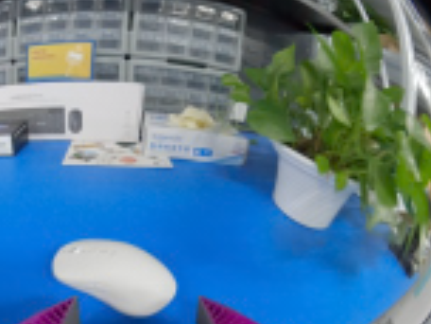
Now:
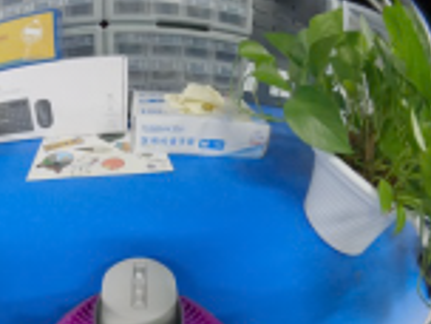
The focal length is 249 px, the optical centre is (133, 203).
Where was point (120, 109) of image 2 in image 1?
[134, 124]
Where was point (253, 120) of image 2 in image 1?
[235, 135]
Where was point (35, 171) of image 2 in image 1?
[68, 160]
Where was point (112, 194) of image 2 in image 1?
[128, 177]
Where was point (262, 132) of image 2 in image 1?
[241, 144]
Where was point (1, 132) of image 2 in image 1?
[37, 131]
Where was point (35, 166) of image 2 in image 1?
[67, 158]
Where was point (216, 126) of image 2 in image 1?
[206, 138]
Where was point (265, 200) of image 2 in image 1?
[241, 189]
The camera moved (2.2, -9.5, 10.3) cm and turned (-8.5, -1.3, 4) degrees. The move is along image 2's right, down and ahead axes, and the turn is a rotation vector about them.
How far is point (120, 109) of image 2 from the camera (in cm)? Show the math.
In image 1: (134, 124)
Lens distortion: too large to triangulate
Estimated depth ~ 40.0 cm
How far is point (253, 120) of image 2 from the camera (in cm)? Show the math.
In image 1: (235, 135)
Lens distortion: too large to triangulate
Estimated depth ~ 34.5 cm
